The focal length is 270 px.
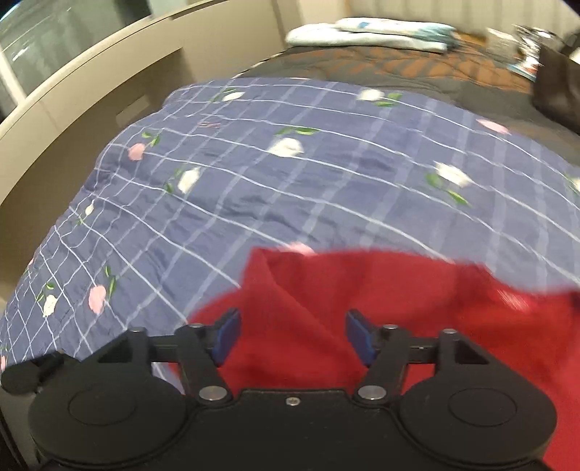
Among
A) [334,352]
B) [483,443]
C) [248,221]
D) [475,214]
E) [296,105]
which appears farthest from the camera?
[296,105]

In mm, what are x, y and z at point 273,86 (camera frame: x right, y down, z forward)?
(-45, -368, 528)

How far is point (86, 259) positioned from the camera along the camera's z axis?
1.253 ft

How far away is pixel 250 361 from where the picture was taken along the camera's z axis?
217 mm

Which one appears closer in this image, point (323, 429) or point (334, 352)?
point (323, 429)

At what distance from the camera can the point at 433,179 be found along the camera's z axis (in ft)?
0.991

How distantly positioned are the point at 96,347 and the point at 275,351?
0.849ft

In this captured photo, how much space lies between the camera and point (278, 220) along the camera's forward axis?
1.068 feet

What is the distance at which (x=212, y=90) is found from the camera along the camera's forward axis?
1.927 feet

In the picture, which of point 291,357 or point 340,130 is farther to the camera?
point 340,130

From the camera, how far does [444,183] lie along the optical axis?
0.295 metres

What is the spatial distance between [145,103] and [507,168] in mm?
1862

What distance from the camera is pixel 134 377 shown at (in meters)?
0.056

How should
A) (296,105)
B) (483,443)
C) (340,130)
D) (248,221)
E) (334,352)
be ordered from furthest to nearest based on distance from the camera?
1. (296,105)
2. (340,130)
3. (248,221)
4. (334,352)
5. (483,443)

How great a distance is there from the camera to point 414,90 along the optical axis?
1.710 ft

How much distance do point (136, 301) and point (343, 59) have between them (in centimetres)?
86.9

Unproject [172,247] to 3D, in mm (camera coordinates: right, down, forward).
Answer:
(-165, -3, 345)

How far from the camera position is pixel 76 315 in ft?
1.039

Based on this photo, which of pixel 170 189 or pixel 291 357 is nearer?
pixel 291 357

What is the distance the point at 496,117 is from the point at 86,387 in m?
0.701

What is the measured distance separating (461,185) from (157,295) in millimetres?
409

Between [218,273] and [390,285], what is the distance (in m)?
0.189

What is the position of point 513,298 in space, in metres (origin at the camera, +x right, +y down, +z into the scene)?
(0.215, 0.047, 0.197)
